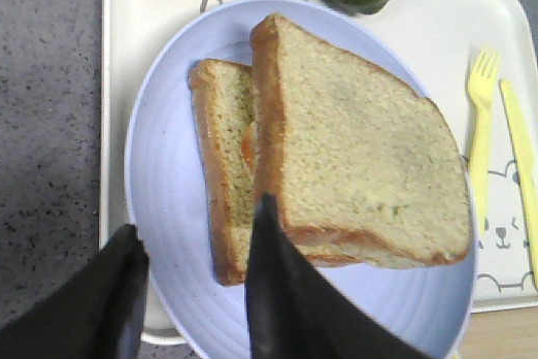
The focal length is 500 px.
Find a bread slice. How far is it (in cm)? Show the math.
Pixel: (221, 84)
Edge pixels: (219, 60), (230, 284)
Apparent size = √((230 - 219)² + (284 - 60)²) = 224 px
True size ≈ 11.4 cm
Distance from the camera = focal length · true size / apparent size = 500 · 11.4 / 224 = 25.4 cm
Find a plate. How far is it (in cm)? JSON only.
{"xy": [422, 305], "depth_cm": 29.4}
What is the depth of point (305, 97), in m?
0.237
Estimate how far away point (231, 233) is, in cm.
24.2
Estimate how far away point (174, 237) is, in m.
0.252
